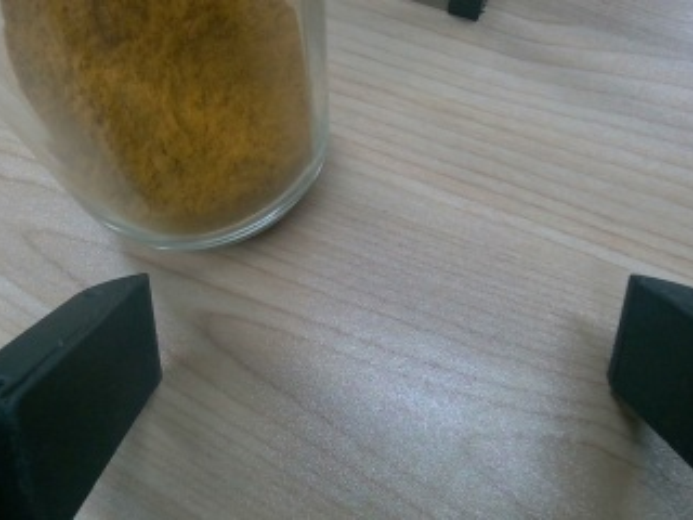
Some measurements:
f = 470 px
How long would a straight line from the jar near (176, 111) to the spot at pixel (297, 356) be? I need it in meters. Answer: It's about 0.033 meters.
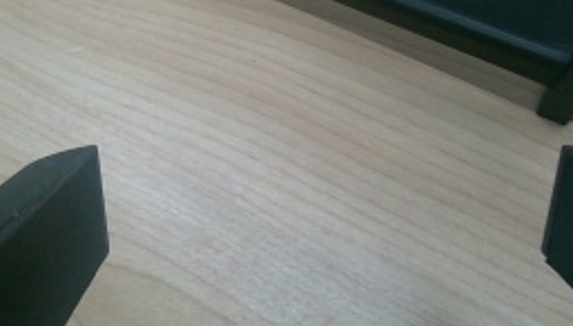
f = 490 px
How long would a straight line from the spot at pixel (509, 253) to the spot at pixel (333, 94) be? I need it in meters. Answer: It's about 0.067 meters.
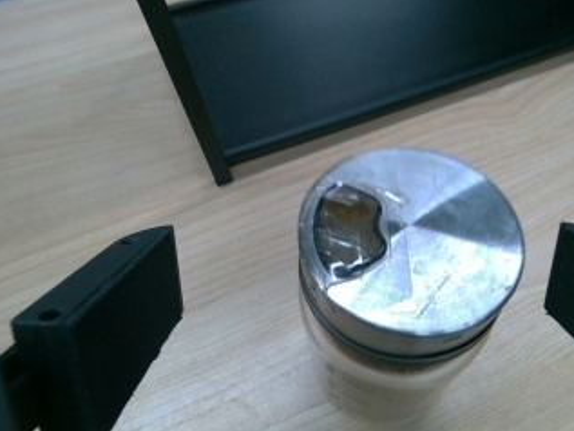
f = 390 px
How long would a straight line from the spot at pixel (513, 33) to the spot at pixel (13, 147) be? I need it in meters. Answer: It's about 0.314 meters.
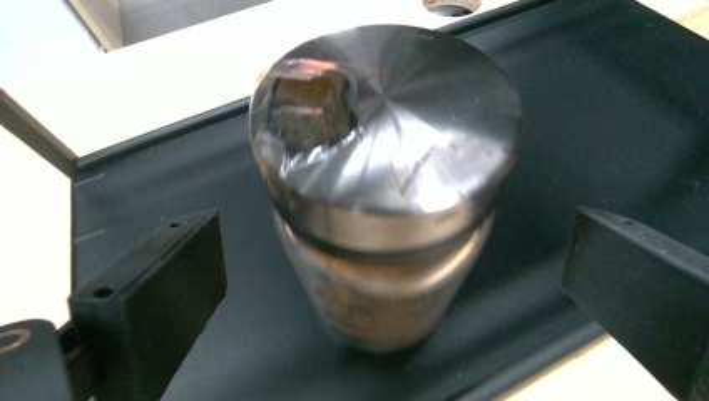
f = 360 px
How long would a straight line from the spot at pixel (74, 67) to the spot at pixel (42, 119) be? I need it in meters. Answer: It's about 0.064 meters.
